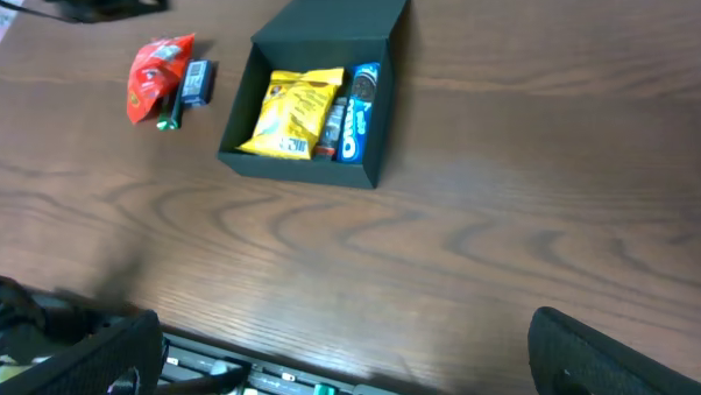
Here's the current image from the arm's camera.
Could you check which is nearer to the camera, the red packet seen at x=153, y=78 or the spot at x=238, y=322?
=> The spot at x=238, y=322.
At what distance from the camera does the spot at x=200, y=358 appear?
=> 18 inches.
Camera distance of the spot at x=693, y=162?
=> 17 inches.
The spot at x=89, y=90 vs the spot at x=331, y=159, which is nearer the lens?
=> The spot at x=331, y=159.
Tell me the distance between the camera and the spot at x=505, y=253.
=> 17 inches.
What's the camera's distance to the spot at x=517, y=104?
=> 19 inches.
